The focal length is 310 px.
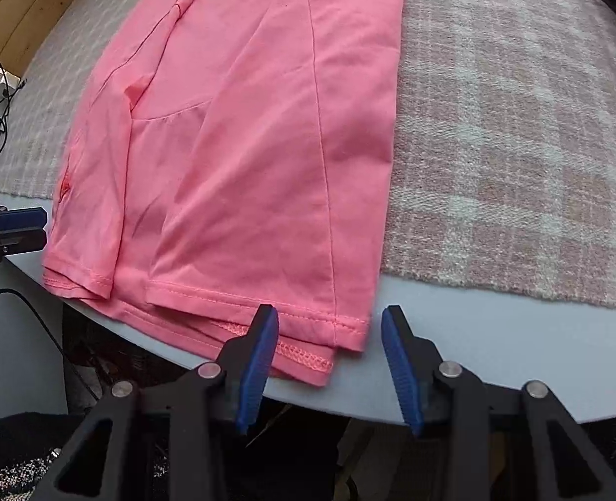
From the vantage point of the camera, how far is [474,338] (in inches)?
4.44

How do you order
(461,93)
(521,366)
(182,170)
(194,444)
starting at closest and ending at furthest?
(194,444)
(521,366)
(461,93)
(182,170)

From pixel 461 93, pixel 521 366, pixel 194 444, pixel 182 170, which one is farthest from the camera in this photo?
pixel 182 170

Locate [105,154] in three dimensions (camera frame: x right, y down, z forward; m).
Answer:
(-0.145, -0.065, 0.172)

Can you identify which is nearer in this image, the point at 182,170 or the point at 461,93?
the point at 461,93

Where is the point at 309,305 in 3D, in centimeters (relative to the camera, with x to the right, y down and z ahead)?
(0.0, 2.4, 12.9)

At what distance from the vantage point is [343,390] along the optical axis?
127 millimetres

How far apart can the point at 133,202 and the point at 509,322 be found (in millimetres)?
212

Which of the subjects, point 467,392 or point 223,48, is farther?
point 223,48

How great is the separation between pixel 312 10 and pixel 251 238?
14.0 centimetres

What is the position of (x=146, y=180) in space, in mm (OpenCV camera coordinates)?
(-98, -41, 161)

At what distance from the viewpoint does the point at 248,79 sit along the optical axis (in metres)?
0.139

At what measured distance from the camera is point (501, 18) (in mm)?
122

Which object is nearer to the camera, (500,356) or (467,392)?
(467,392)

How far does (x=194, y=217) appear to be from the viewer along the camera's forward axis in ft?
0.444

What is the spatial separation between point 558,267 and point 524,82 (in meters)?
0.103

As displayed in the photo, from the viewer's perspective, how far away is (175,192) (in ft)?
0.498

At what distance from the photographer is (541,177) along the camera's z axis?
11.1 centimetres

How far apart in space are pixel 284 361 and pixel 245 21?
0.679ft

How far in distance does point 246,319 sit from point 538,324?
134 mm

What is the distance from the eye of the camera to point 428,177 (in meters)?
0.126

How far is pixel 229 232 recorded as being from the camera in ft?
0.448

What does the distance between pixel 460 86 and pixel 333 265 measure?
0.113 metres
